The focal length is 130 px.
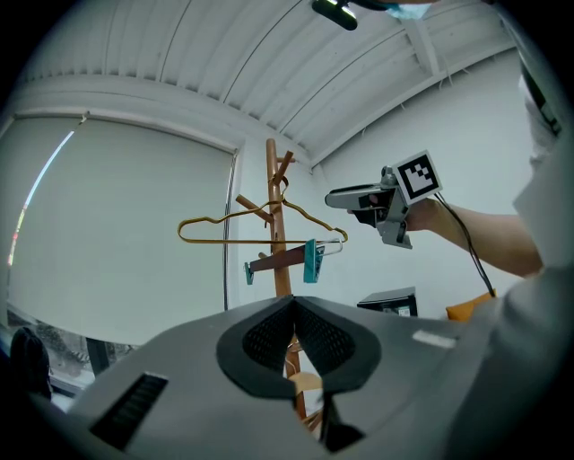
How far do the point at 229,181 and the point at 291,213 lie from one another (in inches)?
25.46

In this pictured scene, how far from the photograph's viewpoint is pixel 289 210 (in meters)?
1.219

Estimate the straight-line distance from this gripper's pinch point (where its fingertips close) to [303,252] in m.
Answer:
0.106

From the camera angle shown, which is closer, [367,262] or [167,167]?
[167,167]

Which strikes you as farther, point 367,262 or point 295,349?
point 367,262

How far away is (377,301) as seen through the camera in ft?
2.412

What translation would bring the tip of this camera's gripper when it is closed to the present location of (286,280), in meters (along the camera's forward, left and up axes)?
(0.163, 0.012, -0.055)

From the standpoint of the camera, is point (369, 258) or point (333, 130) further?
point (333, 130)

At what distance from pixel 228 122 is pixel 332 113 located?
113.9cm

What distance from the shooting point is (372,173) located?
1229 millimetres

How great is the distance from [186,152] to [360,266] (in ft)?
6.298

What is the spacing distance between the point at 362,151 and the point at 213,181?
160.9 cm

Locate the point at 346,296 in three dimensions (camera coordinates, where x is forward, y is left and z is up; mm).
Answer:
(1241, -594, -684)

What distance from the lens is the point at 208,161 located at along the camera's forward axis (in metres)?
1.060

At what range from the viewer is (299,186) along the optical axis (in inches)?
58.03

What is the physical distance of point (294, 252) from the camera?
0.229 meters

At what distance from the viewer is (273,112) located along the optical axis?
120.4 centimetres

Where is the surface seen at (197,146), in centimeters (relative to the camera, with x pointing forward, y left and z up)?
(101.8, 85.1, 77.3)

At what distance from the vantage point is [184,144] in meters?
0.931

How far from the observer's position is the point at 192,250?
2.554ft

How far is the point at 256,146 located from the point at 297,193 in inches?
25.38

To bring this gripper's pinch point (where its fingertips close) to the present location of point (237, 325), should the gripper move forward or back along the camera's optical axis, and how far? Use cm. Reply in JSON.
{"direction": "back", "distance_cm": 4.8}

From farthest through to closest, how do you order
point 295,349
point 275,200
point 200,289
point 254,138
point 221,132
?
point 254,138 → point 221,132 → point 200,289 → point 275,200 → point 295,349

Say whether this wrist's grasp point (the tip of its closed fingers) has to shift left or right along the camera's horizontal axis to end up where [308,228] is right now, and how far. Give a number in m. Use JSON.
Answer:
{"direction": "right", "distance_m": 0.183}

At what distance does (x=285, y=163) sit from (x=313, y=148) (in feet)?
5.492

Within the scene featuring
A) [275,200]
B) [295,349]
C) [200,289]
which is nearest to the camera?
[295,349]

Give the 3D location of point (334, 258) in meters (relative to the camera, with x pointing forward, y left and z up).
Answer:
(1.428, -0.511, -0.321)
